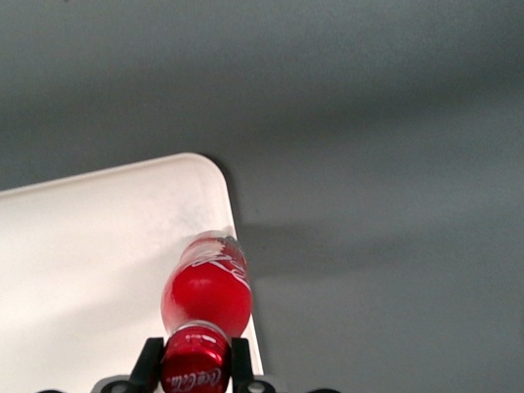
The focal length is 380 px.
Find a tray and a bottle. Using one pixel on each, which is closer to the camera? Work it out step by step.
Tray: at (29, 285), depth ≈ 35.5 cm
Bottle: at (207, 297), depth ≈ 18.6 cm
Comparison: 18.6 < 35.5
Answer: bottle
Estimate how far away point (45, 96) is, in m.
0.32
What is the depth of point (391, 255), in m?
0.35
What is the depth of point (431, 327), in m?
0.36
